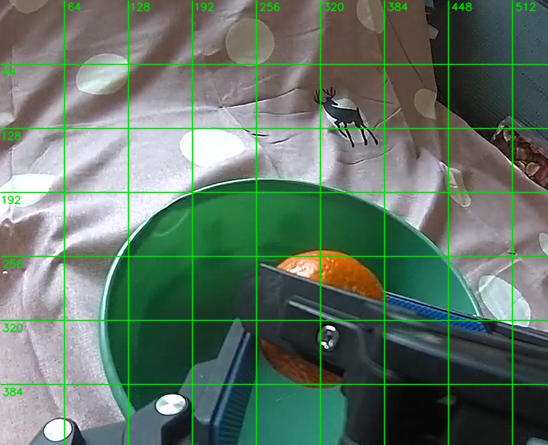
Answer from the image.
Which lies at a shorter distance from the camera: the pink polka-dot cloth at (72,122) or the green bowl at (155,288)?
the green bowl
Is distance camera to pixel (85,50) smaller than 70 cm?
yes
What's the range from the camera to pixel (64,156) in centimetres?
35.2 cm
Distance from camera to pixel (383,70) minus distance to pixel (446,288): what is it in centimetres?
29.9 cm
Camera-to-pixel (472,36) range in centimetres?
60.5 cm
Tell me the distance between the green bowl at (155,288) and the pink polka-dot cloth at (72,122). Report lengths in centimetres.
26.1 cm
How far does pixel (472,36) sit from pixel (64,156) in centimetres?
68.6 cm
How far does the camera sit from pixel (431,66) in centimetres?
58.7 cm
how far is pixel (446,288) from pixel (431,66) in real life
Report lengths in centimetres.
49.6 cm
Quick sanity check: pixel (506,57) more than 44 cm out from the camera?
yes
